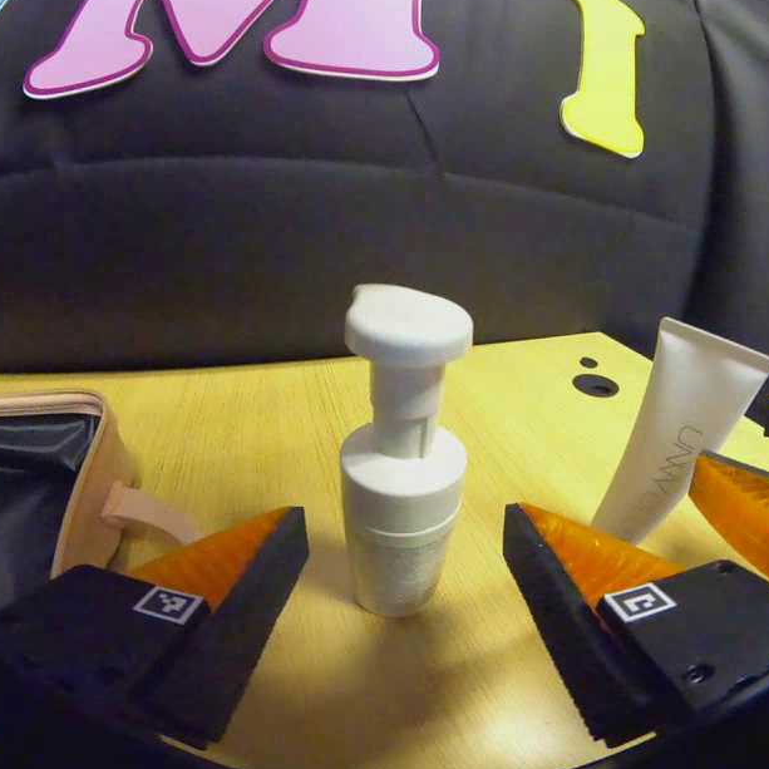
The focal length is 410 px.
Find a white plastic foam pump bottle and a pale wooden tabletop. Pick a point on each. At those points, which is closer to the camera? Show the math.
White plastic foam pump bottle: at (402, 461), depth ~ 12.2 cm
Pale wooden tabletop: at (255, 423), depth ~ 34.4 cm
Comparison: 12.2 < 34.4
Answer: white plastic foam pump bottle
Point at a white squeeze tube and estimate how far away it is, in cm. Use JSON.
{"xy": [681, 435], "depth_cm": 16.0}
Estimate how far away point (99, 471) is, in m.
0.165
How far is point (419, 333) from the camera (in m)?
0.099
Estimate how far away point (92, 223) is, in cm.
26.1
